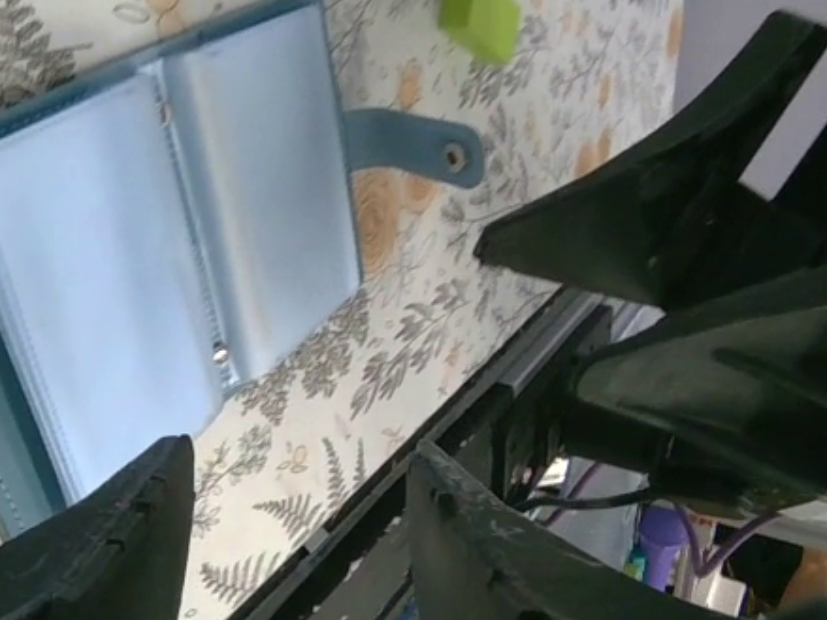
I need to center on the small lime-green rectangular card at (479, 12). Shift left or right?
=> Right
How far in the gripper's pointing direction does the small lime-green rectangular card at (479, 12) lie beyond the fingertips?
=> 226 mm
